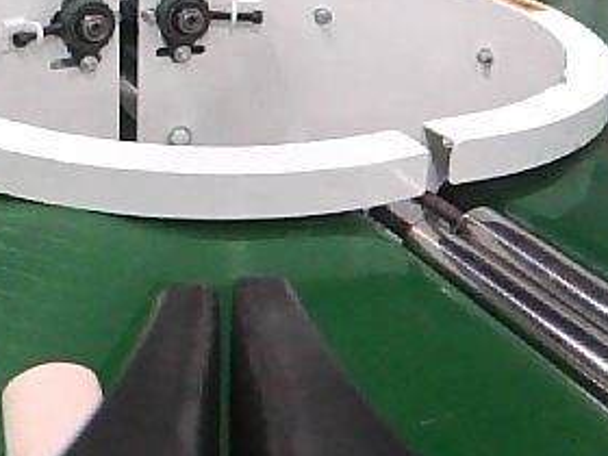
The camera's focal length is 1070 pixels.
Is the camera more than 300 cm away from pixel (144, 120)? no
Give me the depth of pixel (129, 259). approximately 61.9 cm
Camera distance of pixel (385, 11)? approximately 113.8 cm
Please tell me the depth of pixel (576, 216) as seen from the camera. approximately 73.0 cm
Using depth, how far is pixel (461, 55) from pixel (144, 120)? approximately 35.5 cm
Tell me the distance from the camera to pixel (18, 200). approximately 66.6 cm
